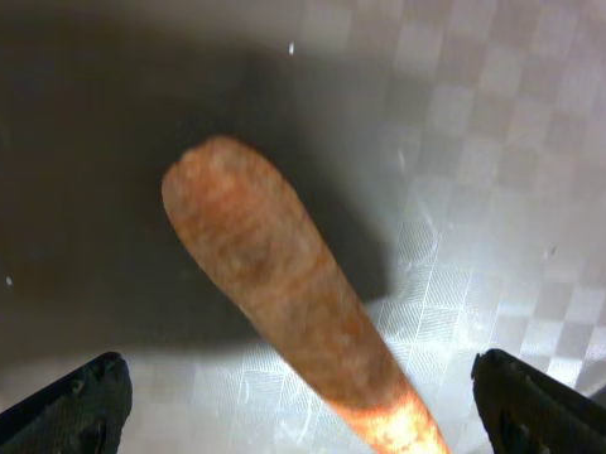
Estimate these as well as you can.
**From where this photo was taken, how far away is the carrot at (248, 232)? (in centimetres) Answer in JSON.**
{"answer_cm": 8.1}

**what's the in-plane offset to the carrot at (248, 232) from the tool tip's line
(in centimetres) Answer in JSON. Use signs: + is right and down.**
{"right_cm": -0.9, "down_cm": -3.6}

